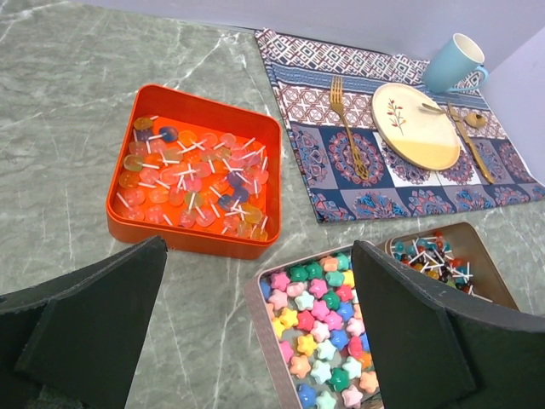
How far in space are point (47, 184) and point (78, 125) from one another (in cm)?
8.7

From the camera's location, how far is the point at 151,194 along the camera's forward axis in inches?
15.47

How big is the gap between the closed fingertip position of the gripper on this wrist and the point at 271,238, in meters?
0.255

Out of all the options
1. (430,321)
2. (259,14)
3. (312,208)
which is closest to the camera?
(430,321)

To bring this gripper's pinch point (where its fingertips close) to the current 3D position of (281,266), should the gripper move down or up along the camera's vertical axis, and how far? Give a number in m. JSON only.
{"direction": "down", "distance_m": 0.048}

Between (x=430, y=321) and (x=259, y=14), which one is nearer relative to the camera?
(x=430, y=321)

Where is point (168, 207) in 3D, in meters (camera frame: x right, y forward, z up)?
(-0.123, 0.397, -0.001)

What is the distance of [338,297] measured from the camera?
0.414m

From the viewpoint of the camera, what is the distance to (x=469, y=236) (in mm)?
514

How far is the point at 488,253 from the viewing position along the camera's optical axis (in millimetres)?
495

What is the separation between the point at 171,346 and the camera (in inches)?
13.26

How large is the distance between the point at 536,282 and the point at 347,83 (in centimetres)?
50.4

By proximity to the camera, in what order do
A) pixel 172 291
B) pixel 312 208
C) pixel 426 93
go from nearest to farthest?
pixel 172 291 < pixel 312 208 < pixel 426 93

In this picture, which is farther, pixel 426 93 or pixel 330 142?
pixel 426 93

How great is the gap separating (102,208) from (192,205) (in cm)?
9.8

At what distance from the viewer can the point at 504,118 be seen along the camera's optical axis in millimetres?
832

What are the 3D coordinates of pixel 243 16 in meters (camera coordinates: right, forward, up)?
(-0.051, 0.593, 0.340)

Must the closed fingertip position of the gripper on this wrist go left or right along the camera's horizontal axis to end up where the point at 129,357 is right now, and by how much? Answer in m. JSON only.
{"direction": "left", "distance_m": 0.043}

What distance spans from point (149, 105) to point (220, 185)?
138mm

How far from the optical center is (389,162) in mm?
586

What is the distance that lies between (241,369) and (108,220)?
0.207m

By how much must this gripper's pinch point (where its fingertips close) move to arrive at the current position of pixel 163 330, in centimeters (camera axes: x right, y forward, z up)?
(-10.5, 19.1, -10.9)

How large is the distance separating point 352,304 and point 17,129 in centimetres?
44.8

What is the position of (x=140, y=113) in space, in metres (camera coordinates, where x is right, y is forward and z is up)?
(-0.169, 0.431, 0.121)

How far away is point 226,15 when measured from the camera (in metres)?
0.581

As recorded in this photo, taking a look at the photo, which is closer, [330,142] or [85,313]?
[85,313]

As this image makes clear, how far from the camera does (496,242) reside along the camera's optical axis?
0.601 metres
